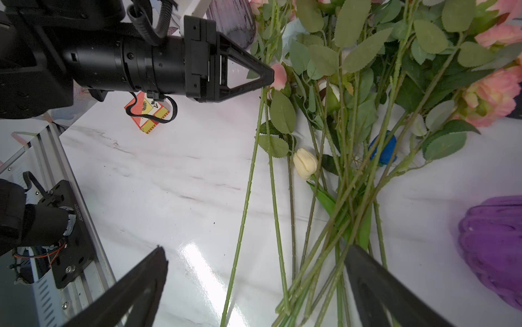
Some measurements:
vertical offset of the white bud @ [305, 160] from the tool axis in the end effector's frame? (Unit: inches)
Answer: down 1.3 in
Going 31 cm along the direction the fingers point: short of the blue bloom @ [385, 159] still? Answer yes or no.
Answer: no
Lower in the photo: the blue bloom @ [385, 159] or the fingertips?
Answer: the fingertips
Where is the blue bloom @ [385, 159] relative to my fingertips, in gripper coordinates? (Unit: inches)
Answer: right 6.9 in, down 1.0 in, forward 6.2 in
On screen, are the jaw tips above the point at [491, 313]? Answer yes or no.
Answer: yes
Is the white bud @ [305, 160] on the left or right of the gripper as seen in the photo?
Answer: right
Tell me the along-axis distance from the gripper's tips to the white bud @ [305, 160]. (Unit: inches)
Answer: 6.7 in
